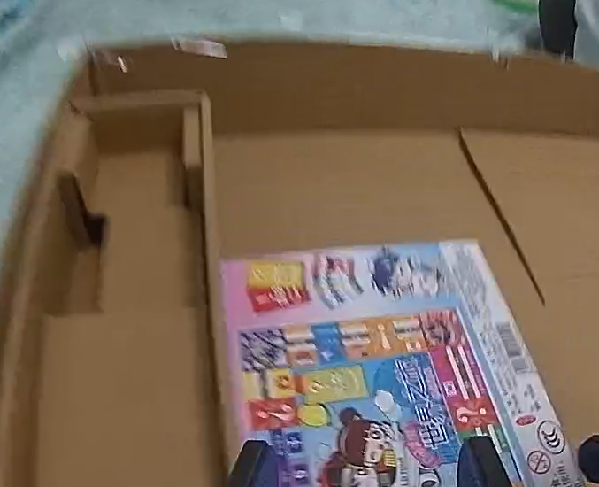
From the lens, the spot at <287, 156> is about fifteen inches away.
The spot at <21, 262> has a depth from the camera of eight inches.
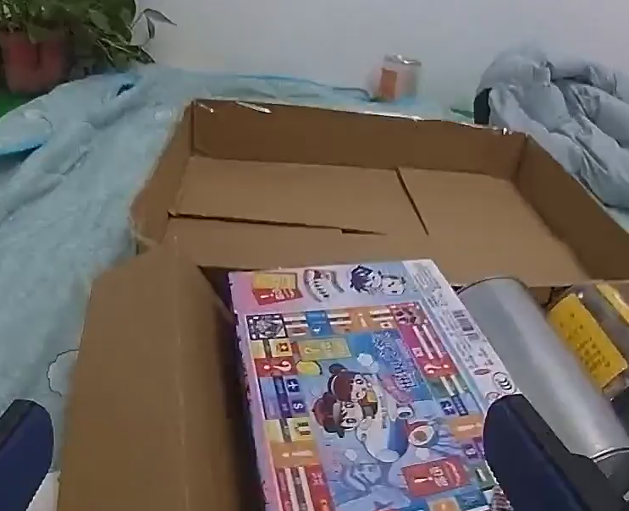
From the lens, the spot at <323, 279> is about twelve inches away.
The spot at <609, 41> has a depth from the camera of forty-seven inches.
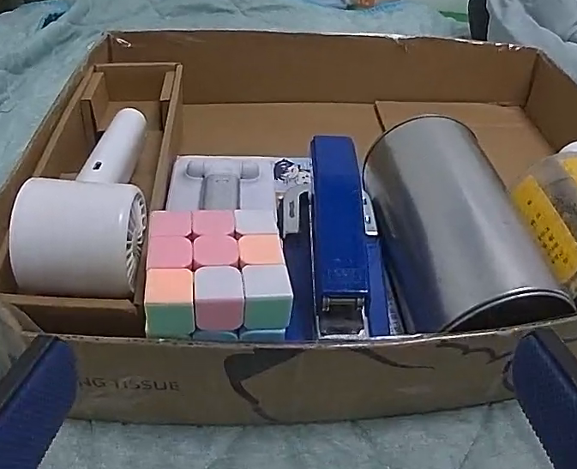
From the lens, the spot at <415, 250> is about eleven inches away.
The spot at <161, 191> has a depth from the camera of twelve inches.
